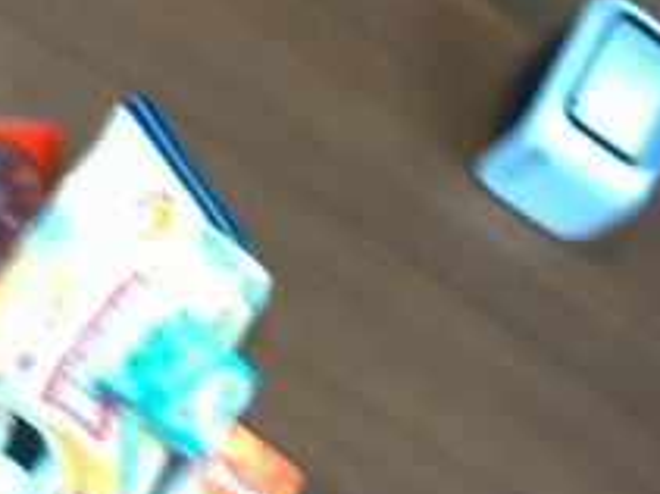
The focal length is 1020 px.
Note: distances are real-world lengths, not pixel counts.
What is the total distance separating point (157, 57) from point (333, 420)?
0.753ft

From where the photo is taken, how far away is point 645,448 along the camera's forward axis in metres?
0.693

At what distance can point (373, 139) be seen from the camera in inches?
25.93

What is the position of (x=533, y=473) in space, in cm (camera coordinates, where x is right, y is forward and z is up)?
(11.5, 63.5, -13.5)

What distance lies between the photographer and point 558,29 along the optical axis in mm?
782

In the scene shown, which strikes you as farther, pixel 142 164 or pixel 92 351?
pixel 142 164

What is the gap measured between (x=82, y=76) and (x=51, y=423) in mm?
215

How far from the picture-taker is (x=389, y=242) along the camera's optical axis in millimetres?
636

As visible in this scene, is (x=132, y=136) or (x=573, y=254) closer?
(x=132, y=136)

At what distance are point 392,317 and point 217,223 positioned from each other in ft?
0.471

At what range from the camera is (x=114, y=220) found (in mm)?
479

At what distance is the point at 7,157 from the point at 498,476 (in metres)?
0.338

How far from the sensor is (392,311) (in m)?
0.620

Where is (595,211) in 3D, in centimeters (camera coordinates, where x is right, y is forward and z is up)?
(15.8, 68.4, 2.1)

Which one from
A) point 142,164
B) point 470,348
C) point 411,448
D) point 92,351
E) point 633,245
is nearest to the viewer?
point 92,351

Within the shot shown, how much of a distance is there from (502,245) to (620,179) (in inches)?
3.05

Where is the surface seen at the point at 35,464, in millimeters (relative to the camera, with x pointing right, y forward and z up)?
(-125, 418, -93)

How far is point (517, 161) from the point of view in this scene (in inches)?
26.28

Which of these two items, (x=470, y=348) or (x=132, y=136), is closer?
(x=132, y=136)

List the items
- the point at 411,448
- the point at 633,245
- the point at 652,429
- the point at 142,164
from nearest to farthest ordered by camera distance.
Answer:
the point at 142,164 → the point at 411,448 → the point at 652,429 → the point at 633,245

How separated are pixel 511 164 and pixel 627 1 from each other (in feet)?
0.398

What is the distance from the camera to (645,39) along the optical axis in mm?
686

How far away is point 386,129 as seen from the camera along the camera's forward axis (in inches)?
26.25
